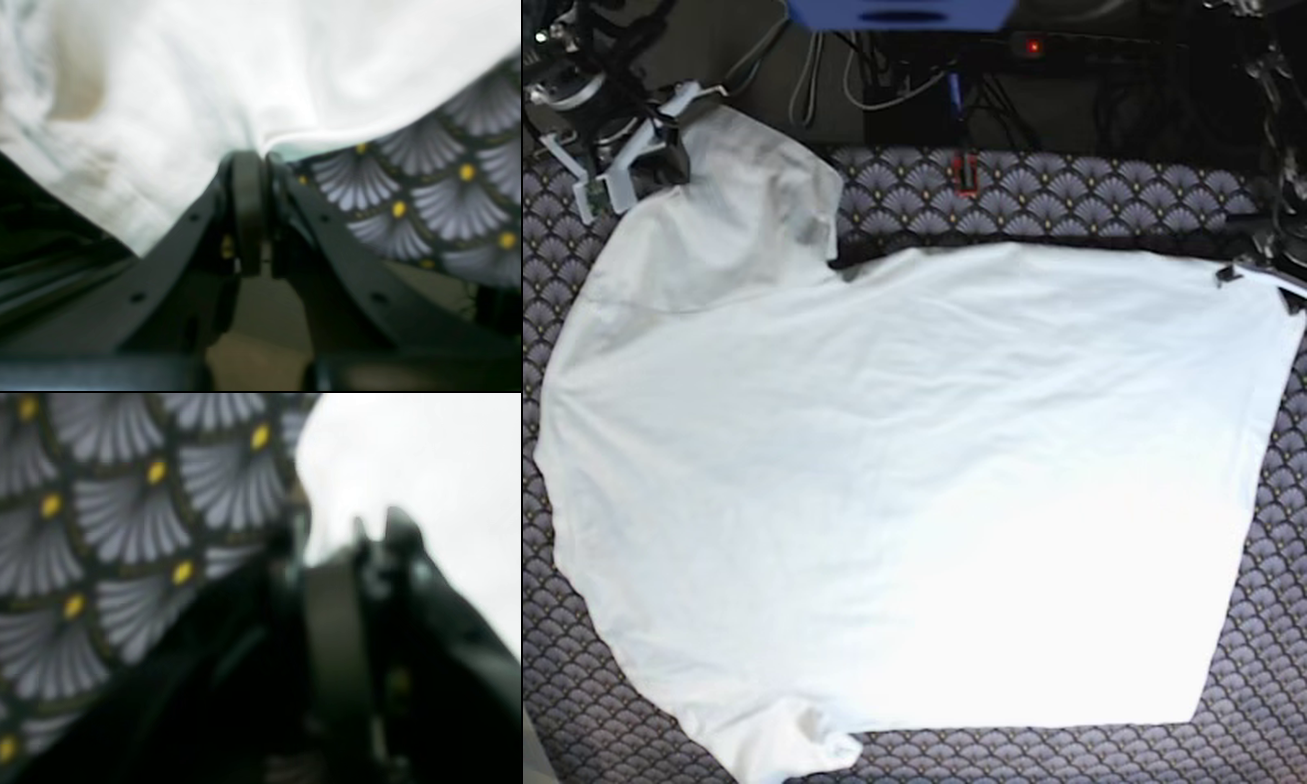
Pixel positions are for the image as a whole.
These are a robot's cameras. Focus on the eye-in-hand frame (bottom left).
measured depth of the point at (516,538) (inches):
5.6
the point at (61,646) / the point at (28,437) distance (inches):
2.2
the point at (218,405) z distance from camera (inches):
6.3
